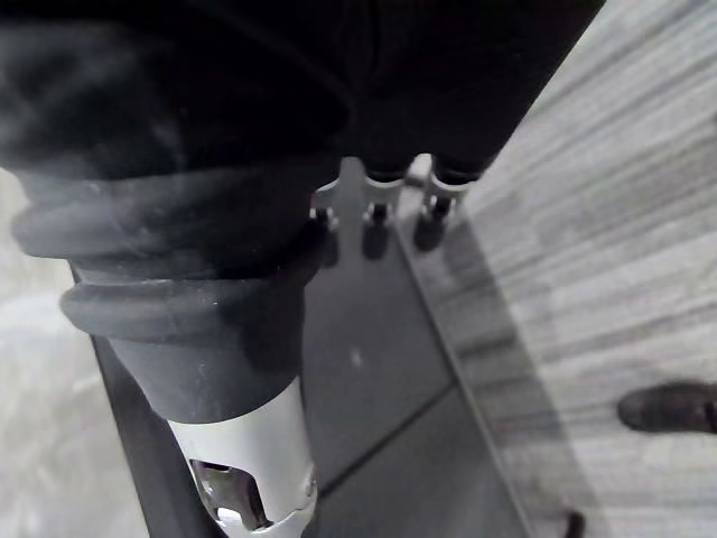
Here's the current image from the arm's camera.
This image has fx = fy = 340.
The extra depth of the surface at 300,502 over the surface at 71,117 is 1.7in.
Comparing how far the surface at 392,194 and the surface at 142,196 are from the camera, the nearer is the surface at 142,196.
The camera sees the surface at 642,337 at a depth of 18.4in.
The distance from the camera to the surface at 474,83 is 2.5in.
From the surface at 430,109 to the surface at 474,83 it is 0.4in.
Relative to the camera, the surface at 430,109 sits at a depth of 2.8in.
